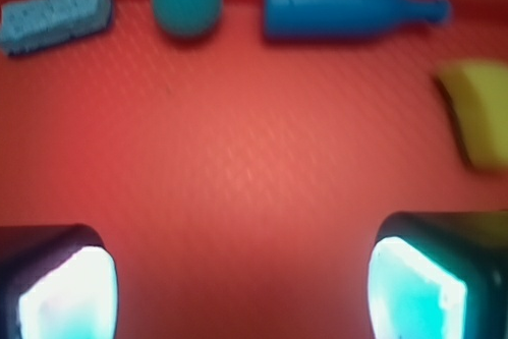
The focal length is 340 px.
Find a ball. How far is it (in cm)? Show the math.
Location: (185, 0)
Edge pixels: (152, 2), (222, 2)
Apparent span = 222 - 152 = 70 px
Actual span ≈ 4.1 cm
Depth = focal length × actual span / apparent span = 340 × 4.1 / 70 = 19.9 cm
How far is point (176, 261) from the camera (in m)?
0.180
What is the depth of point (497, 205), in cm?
18.3
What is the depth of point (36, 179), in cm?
19.1
